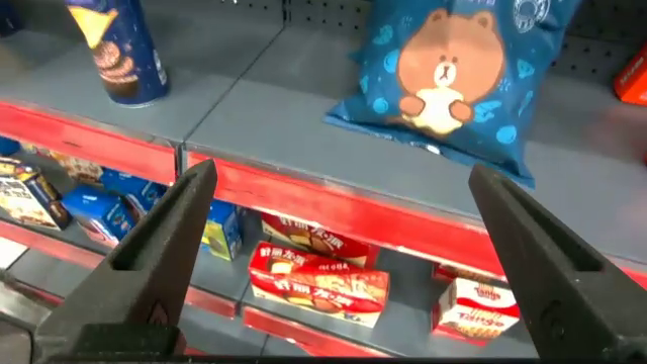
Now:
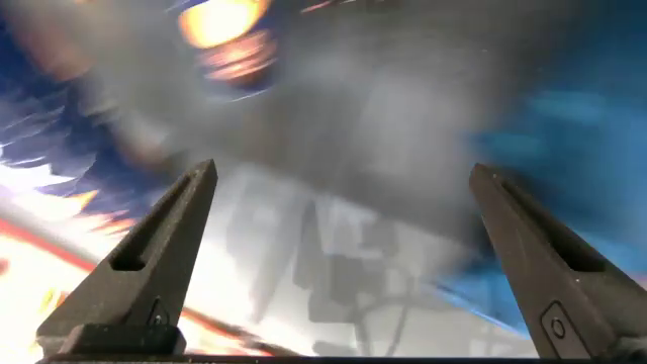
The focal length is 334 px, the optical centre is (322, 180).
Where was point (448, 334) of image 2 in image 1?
[341, 143]
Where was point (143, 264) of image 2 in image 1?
on the gripper
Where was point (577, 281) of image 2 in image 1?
on the gripper
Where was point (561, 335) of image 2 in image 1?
on the gripper
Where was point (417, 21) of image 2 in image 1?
out of view
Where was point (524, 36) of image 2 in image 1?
out of view
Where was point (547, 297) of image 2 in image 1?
on the gripper
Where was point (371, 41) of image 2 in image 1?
out of view
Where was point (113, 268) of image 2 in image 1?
on the gripper
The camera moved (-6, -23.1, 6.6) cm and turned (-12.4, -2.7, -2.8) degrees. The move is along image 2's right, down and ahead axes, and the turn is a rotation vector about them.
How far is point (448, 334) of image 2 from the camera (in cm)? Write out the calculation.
Same point in image 1: (341, 143)
Lens distortion: small
Without the rotation = (341, 143) rotated by (12.4, 2.7, 2.8) degrees = (362, 68)
Shift in y = 68 − 334 = -266 px
Pixels from centre = 68 − 180 = -112 px
Depth = (focal length × move down − pixels from centre × move ahead) / shift = (334 × (-23.1) − (-112) × 6.6) / (-266) = (-7715.4 − (-739.2)) / (-266) = -6976.2 / (-266) = 26.2 cm
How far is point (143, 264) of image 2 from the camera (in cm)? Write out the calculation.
Same point in image 1: it moves with the camera, so can't triangulate
Depth by eye ≈ 8.0 cm
